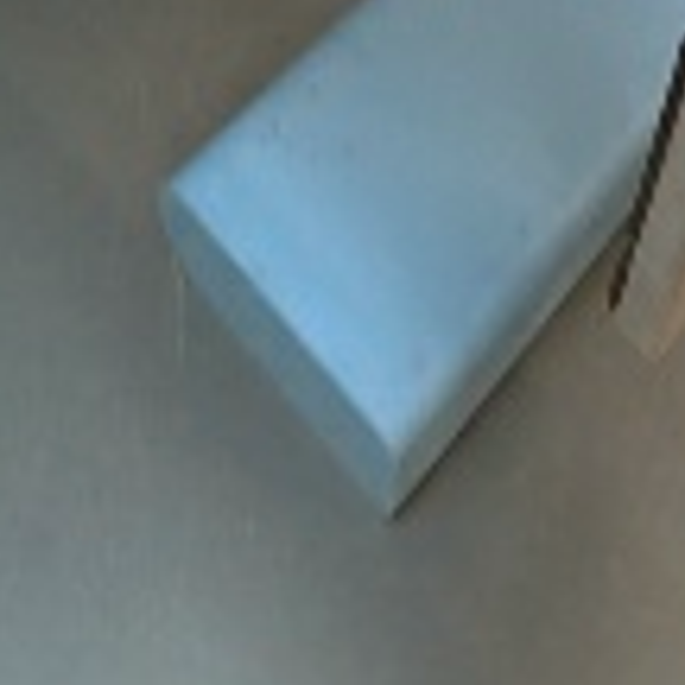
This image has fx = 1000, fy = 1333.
Of the surface at (x=485, y=624) and the surface at (x=60, y=263), the one sitting further away is the surface at (x=60, y=263).
The distance separating the surface at (x=142, y=34) and the surface at (x=624, y=123) is roughly 0.09 metres.
The distance from the camera to the surface at (x=142, y=34) comes out to 0.19 metres.
The scene depth at the surface at (x=624, y=123) is 0.16 metres.
A straight line from the surface at (x=510, y=34) to the surface at (x=485, y=624) would be 0.07 metres long.
In the comparison between the surface at (x=72, y=41) and the surface at (x=510, y=34), the closer to the camera is the surface at (x=510, y=34).
